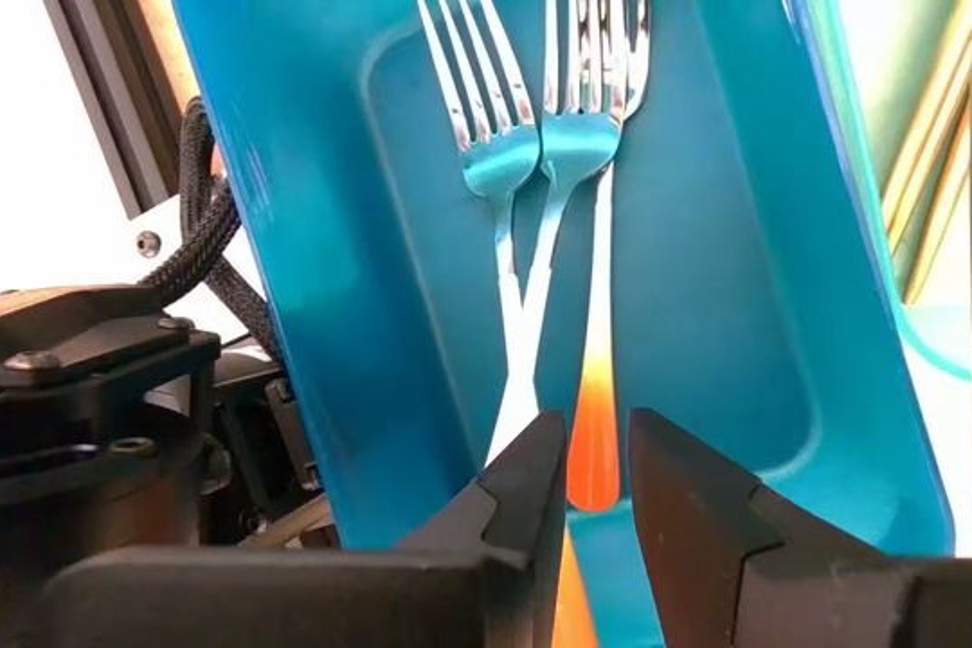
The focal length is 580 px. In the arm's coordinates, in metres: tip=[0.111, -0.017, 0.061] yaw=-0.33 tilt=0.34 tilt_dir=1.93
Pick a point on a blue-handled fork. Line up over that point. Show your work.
Blue-handled fork: at (501, 170)
Where the gripper would land: (625, 368)
Offset right in the image ≈ -0.038 m
Offset up in the image ≈ 0.061 m
Image right, in the arm's axes = (cos(yaw), sin(yaw)) = (cos(-0.33), sin(-0.33)) = (0.946, -0.324)
Image up, in the arm's axes = (-sin(yaw), cos(yaw)) = (0.324, 0.946)
Move = offset right × image right + offset up × image up = -0.038 × (0.946, -0.324) + 0.061 × (0.324, 0.946) = (-0.016, 0.070) m
Target = tip + move = (0.111, -0.017) + (-0.016, 0.070) = (0.095, 0.053) m
Distance to move = √((-0.016)² + 0.070²) = 0.072 m
Lined up before moving (within 0.02 m)? 0.072 ≥ 0.02, so no
